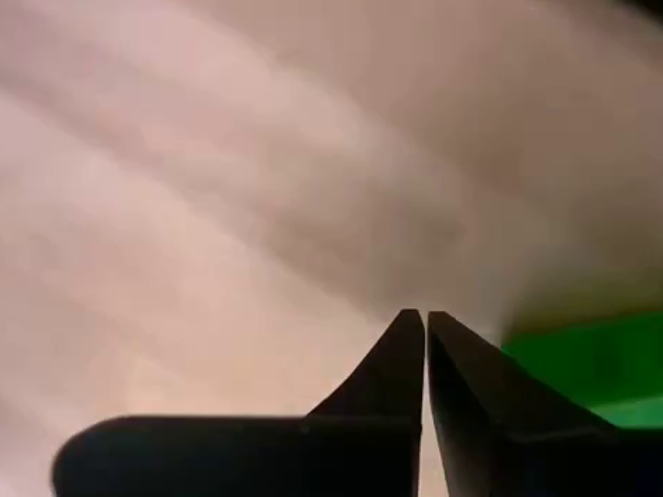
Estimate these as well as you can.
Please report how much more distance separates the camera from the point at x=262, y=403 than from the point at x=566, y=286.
2.6 centimeters
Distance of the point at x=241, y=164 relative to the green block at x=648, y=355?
11.2 centimeters
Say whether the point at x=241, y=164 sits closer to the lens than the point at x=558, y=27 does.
no
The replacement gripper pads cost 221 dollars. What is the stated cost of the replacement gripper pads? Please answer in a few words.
221 dollars
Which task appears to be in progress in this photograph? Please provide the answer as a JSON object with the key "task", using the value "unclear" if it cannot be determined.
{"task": "unclear"}
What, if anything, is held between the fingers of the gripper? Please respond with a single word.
Nothing
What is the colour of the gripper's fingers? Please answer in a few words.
Black
